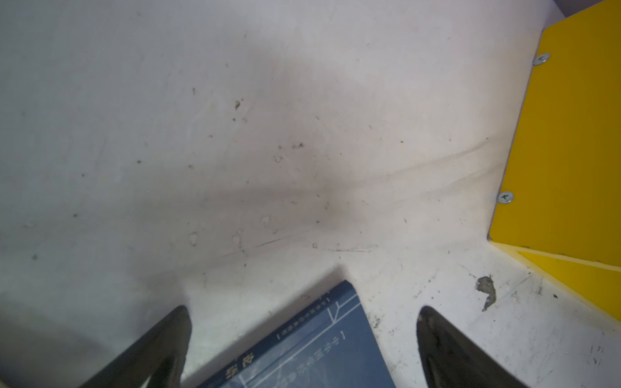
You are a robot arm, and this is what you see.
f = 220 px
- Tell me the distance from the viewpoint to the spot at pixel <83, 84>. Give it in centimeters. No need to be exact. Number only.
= 8
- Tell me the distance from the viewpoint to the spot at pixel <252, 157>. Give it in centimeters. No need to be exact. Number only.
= 11
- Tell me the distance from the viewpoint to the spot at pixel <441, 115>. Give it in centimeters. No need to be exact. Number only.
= 16
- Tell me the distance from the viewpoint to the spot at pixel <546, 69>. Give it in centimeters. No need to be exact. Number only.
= 20
